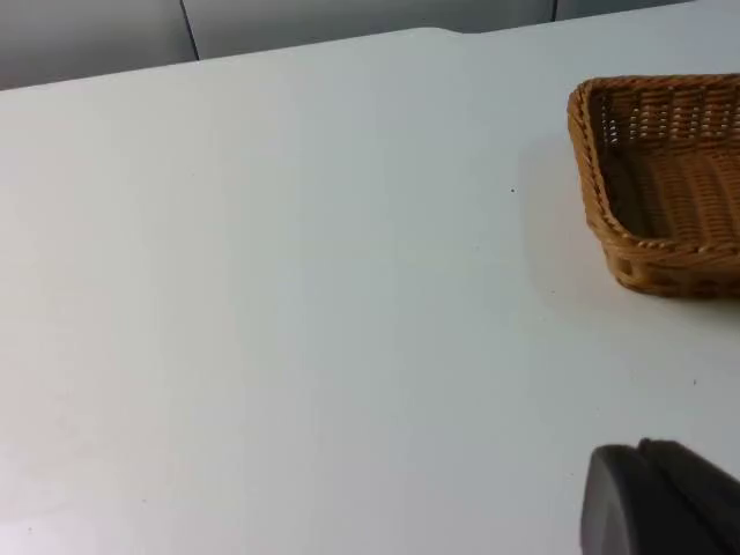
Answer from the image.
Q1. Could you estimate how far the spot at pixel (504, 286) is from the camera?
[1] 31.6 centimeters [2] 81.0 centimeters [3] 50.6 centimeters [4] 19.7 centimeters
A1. 3

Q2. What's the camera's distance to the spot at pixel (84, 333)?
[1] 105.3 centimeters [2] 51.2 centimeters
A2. 2

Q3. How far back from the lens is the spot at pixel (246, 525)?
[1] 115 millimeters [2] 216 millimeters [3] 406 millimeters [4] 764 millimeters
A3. 3

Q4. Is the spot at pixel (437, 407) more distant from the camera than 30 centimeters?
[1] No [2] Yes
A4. 2

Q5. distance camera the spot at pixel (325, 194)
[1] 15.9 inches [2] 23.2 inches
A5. 2

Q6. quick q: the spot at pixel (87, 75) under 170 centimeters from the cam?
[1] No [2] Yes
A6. 2

